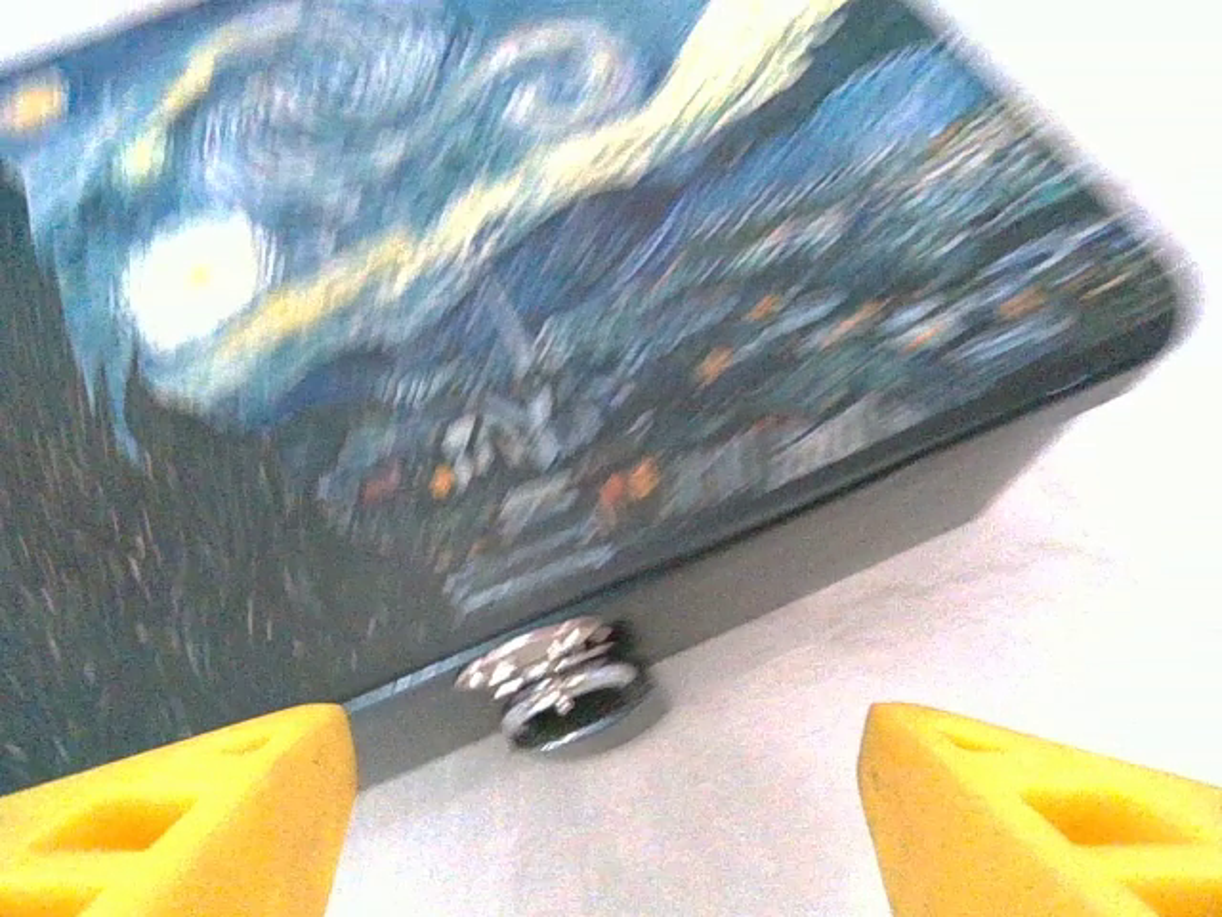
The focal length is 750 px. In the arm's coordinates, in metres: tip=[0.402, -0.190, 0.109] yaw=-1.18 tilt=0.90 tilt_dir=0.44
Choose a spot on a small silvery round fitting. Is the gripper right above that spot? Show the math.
Small silvery round fitting: pixel (558, 682)
Spot straight below the gripper: (630, 778)
Error right in the picture ≈ -0.010 m
Error up in the picture ≈ 0.013 m
Picture right, in the arm's axes = (cos(yaw), sin(yaw)) = (cos(-1.18), sin(-1.18)) = (0.381, -0.925)
Picture up, in the arm's axes = (-sin(yaw), cos(yaw)) = (0.925, 0.381)
Move = error right · picture right + error up · picture up = -0.010 · (0.381, -0.925) + 0.013 · (0.925, 0.381) = (0.008, 0.014) m
New position = tip + move = (0.402, -0.190) + (0.008, 0.014) = (0.410, -0.176) m
Distance to move = √(0.008² + 0.014²) = 0.016 m
Lined up (within 0.02 m)? 0.016 < 0.02, so yes
